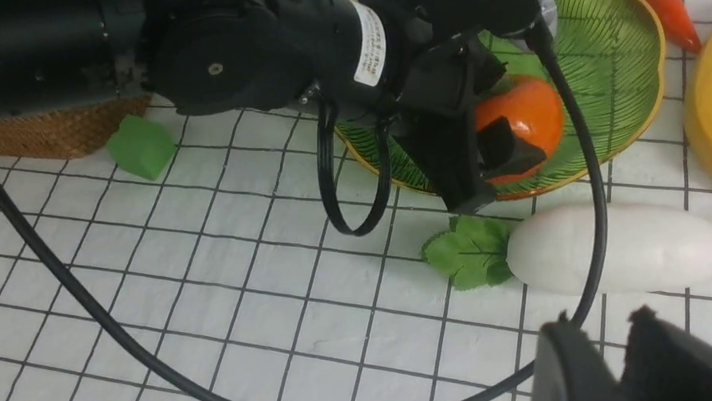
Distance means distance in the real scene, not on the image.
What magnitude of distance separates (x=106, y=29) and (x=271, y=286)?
0.915 feet

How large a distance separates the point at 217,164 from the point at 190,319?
0.135 meters

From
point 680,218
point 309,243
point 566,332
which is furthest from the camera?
point 309,243

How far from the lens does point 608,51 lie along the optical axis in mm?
571

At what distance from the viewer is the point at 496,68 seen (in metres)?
0.440

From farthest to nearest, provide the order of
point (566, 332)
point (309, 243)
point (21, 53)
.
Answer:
point (309, 243) → point (21, 53) → point (566, 332)

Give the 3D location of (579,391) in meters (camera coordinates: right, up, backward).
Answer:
(0.028, -0.024, -0.091)

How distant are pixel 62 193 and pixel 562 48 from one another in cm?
42.3

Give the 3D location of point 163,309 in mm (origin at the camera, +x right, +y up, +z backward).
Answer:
(-138, -79, -513)

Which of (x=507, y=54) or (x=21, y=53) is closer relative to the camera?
(x=21, y=53)

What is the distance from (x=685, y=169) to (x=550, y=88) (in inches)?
4.82

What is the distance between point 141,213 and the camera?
0.564 meters

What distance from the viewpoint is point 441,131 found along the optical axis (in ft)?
1.258

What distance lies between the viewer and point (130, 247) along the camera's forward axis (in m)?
0.548

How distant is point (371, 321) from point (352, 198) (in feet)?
0.329

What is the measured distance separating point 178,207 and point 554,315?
28.9 centimetres

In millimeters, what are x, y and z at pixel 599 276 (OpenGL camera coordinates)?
(141, -44, -429)

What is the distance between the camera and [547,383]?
3.87 inches

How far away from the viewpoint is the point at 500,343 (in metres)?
0.462

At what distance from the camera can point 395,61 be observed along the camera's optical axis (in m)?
0.353

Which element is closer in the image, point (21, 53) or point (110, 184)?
point (21, 53)

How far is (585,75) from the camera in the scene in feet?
1.860

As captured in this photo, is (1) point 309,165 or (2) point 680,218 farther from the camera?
(1) point 309,165
